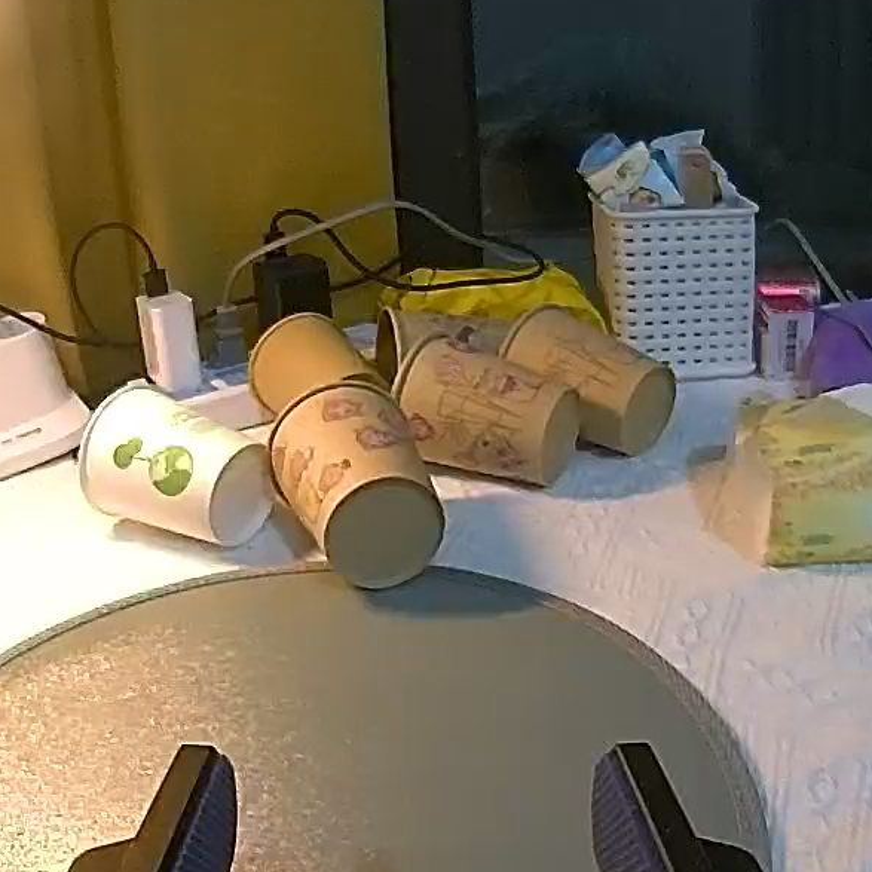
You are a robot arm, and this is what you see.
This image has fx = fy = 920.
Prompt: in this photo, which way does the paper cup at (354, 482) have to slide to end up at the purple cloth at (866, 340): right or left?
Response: right

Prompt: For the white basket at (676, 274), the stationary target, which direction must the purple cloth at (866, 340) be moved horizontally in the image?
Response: left

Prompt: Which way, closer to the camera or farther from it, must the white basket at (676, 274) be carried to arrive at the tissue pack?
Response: closer

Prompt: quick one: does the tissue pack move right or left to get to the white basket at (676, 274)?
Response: left

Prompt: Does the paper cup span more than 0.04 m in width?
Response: yes

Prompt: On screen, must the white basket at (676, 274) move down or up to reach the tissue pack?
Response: down

